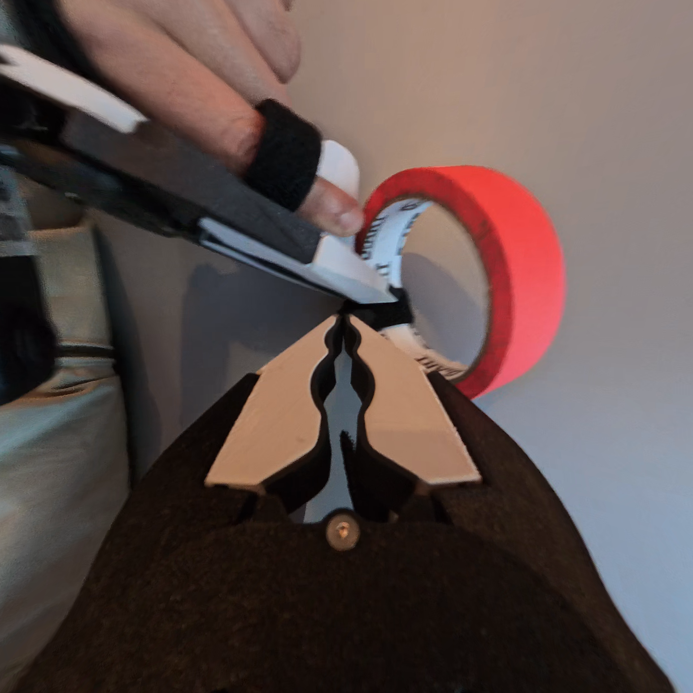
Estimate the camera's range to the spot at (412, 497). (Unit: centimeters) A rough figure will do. about 6 centimeters
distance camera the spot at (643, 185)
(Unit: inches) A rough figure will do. about 6 inches
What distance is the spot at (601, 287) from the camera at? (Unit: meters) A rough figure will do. about 0.15 meters
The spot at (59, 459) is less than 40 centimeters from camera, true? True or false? true
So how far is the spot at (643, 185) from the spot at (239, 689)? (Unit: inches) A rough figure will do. about 9 inches
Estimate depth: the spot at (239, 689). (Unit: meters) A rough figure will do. about 0.04 meters
